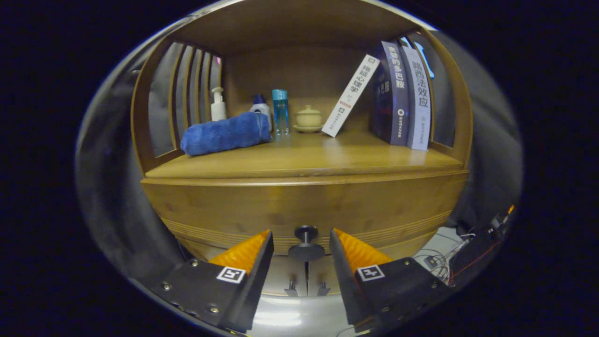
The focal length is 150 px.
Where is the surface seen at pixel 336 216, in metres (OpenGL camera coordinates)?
(0.036, -0.054, -0.163)

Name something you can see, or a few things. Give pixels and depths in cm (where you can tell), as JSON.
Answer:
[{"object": "small lidded ceramic cup", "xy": [309, 118], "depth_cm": 36.3}, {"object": "drawer", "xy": [304, 213], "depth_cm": 16.0}, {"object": "round dark knob", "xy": [306, 243]}, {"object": "blue towel", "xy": [224, 133], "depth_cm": 23.2}, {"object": "clear blue tumbler", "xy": [280, 111]}, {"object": "white pump bottle", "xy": [218, 105], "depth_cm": 34.0}]

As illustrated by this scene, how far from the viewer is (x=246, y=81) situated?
38.4 cm

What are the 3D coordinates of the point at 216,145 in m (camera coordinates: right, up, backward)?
(-0.153, 0.058, -0.233)

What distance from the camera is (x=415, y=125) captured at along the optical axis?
20.1cm

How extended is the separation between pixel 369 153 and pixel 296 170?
0.111m

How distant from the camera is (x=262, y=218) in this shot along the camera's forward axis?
16.2 centimetres

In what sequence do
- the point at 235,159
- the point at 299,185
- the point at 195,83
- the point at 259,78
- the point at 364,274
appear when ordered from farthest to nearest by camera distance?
1. the point at 259,78
2. the point at 195,83
3. the point at 235,159
4. the point at 299,185
5. the point at 364,274

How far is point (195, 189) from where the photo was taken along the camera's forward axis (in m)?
0.148

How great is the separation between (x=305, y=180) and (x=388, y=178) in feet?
0.298

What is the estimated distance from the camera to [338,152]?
0.675 ft

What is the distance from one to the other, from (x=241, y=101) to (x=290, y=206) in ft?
1.472

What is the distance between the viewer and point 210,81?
0.324 m

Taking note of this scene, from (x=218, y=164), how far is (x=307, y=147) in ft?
0.451

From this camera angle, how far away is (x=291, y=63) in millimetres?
362

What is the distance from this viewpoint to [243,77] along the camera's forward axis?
0.375m

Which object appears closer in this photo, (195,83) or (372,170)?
(372,170)
